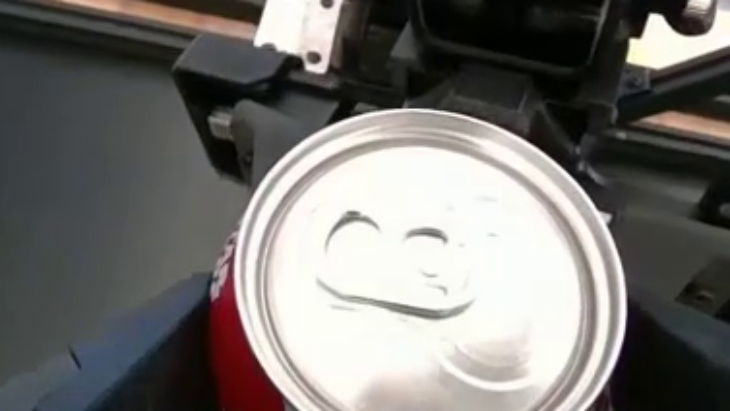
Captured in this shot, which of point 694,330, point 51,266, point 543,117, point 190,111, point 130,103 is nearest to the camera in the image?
point 694,330

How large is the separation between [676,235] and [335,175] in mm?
91

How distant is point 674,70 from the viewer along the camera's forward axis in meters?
0.393

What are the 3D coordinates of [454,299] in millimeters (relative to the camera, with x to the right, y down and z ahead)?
(12, 13, 88)

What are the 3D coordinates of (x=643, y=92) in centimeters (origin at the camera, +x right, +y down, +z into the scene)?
(17.7, -7.2, 40.0)

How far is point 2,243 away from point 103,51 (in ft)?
0.493

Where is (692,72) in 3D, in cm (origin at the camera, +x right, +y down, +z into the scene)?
(20.2, -8.2, 38.9)

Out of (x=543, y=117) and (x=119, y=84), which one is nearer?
(x=543, y=117)

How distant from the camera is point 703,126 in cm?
46.6

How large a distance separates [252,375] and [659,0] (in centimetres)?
12.1

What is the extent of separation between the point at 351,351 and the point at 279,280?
0.56 inches

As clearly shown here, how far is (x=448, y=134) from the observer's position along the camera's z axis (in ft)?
0.324

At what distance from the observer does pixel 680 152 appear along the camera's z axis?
44.1 centimetres

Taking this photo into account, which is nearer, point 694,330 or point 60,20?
point 694,330

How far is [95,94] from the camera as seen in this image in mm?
398

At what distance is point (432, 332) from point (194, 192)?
308 mm

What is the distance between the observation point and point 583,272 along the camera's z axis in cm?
9.0

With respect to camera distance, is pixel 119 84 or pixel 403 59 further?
pixel 119 84

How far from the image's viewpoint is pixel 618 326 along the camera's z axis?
0.085 metres

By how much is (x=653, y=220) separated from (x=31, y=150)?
34.9cm

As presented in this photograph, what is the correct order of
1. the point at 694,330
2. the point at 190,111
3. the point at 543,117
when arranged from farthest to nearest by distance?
1. the point at 190,111
2. the point at 543,117
3. the point at 694,330

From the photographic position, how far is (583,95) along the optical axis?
163mm

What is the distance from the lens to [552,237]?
92 mm
